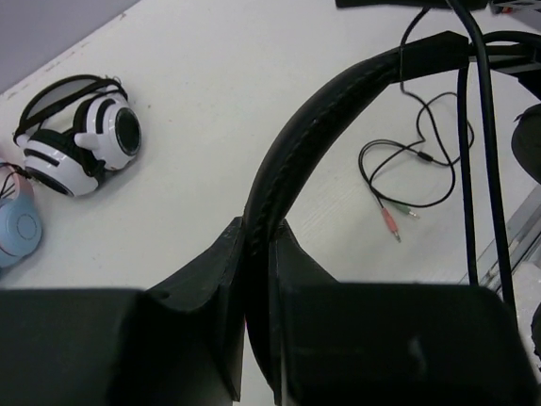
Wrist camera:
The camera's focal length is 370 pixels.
width across the headphones located at x=71, y=161:
140 mm
the headphones located at x=71, y=161 vs the padded headband located at x=96, y=83 nearer:
The headphones
